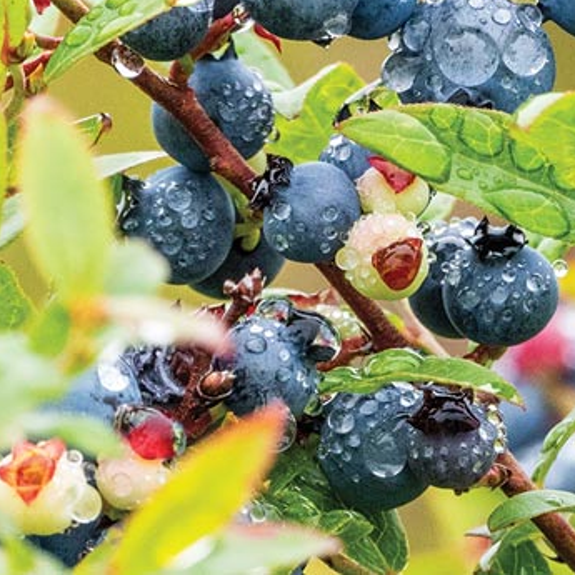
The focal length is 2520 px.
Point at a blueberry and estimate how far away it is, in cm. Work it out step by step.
Pixel: (472, 52)
Endpoints: (387, 59), (552, 49)
Apparent size = sqrt((552 - 387)^2 + (59 - 49)^2) = 165 px
Physical size: about 1.0 cm
Distance from the camera = focal length * physical size / apparent size = 2520 * 1.0 / 165 = 15.3 cm
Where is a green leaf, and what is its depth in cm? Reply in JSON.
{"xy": [497, 174], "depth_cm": 15.0}
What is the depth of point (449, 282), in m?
0.167
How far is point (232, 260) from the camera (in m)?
0.169
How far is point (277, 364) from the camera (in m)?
0.153
